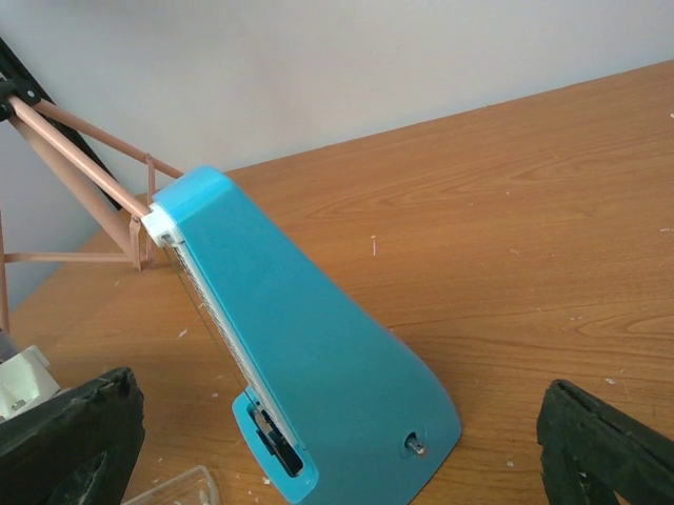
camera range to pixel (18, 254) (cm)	45.3
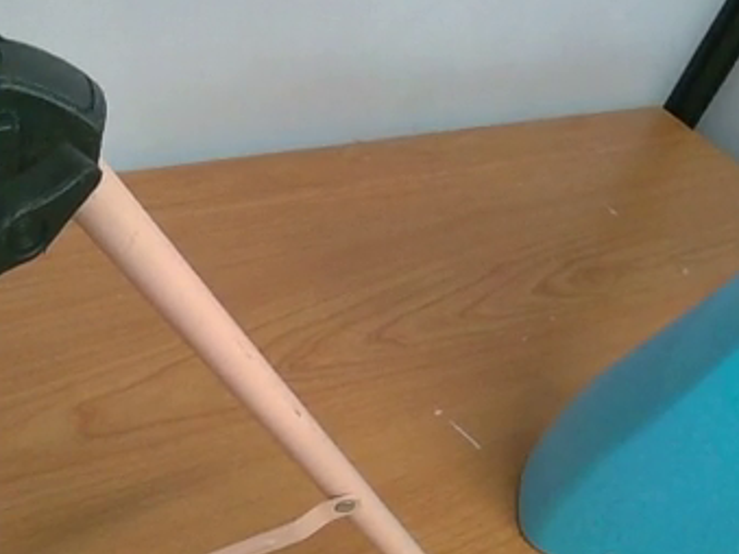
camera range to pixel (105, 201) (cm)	17.6
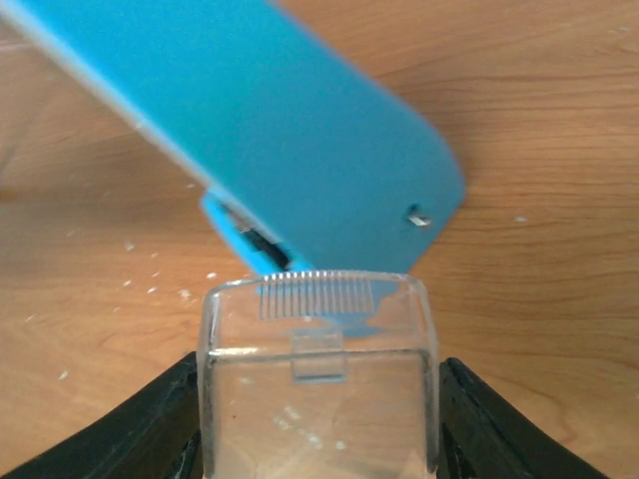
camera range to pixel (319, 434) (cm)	7.4
